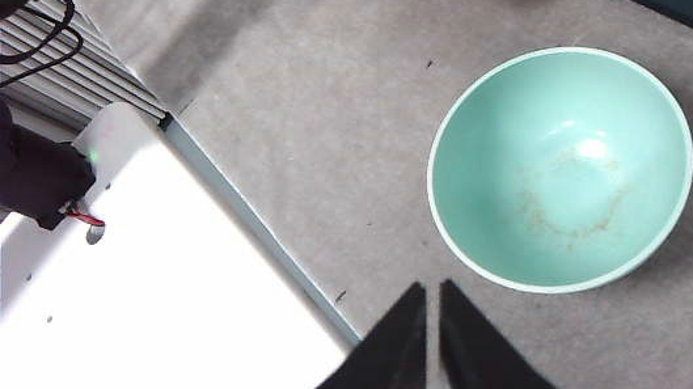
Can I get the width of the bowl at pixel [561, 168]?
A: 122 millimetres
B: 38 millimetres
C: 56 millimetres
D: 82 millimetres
A
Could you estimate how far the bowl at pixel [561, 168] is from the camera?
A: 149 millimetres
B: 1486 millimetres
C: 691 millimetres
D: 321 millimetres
D
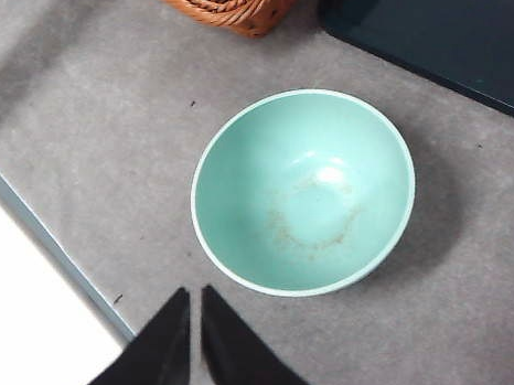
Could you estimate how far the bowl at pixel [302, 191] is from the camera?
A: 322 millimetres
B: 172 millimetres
A
